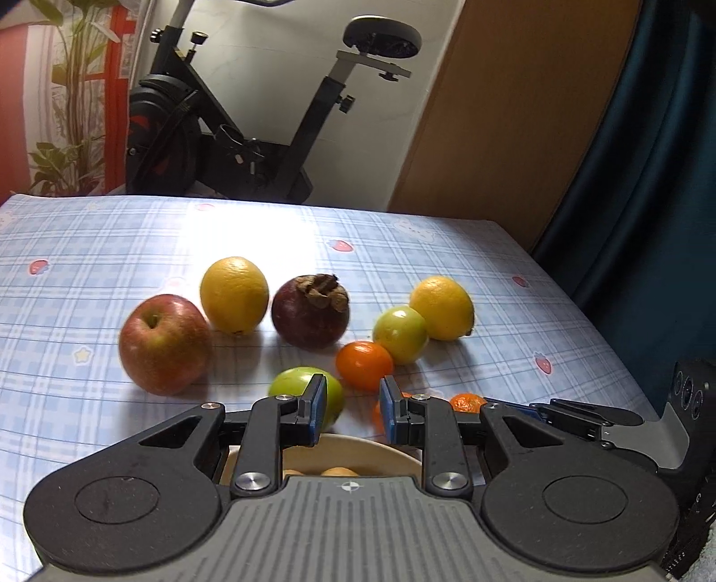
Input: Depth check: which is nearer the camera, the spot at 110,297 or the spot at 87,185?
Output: The spot at 110,297.
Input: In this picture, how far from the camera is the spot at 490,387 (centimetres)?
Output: 27.7 cm.
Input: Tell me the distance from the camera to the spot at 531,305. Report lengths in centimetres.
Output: 40.1 cm.
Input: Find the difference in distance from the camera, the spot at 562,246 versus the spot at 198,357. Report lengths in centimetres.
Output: 37.9 cm.
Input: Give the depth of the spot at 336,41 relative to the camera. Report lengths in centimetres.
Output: 84.7 cm.
